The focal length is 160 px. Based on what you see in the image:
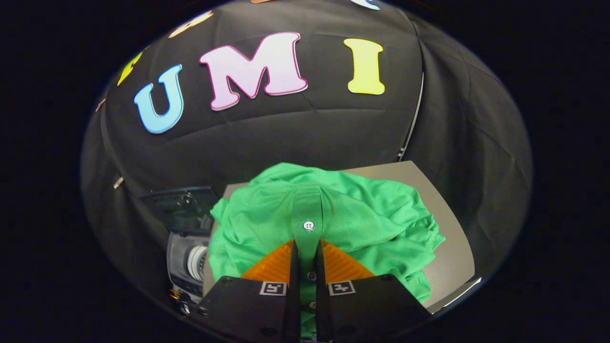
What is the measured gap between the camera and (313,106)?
0.516 meters

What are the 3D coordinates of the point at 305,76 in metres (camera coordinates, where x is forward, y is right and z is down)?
(0.424, -0.013, -0.397)

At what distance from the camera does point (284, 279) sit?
0.253ft

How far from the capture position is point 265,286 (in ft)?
0.202

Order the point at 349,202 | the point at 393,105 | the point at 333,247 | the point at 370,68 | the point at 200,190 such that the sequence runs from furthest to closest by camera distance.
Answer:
the point at 393,105, the point at 370,68, the point at 200,190, the point at 349,202, the point at 333,247

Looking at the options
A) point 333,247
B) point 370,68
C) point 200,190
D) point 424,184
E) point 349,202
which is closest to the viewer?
point 333,247

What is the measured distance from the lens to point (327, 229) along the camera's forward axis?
0.488 ft

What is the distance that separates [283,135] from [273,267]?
0.559 metres

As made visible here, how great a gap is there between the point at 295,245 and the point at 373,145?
697 millimetres

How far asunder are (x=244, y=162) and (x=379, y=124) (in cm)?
62.2

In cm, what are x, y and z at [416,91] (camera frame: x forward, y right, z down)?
(47.8, 49.3, -46.0)

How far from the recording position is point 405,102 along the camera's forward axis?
52.9cm

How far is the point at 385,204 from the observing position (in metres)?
0.175

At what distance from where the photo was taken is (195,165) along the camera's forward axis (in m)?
0.574

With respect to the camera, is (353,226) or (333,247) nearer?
(333,247)

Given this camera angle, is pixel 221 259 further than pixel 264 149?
No

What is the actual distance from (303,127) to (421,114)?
576mm

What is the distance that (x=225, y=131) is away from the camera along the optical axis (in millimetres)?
509

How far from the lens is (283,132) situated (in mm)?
568

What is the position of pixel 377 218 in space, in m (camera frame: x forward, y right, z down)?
(0.148, 0.071, 0.049)

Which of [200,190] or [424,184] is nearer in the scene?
[424,184]

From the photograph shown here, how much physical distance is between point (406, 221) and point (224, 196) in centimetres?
29.4

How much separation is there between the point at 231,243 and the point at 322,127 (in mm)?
558
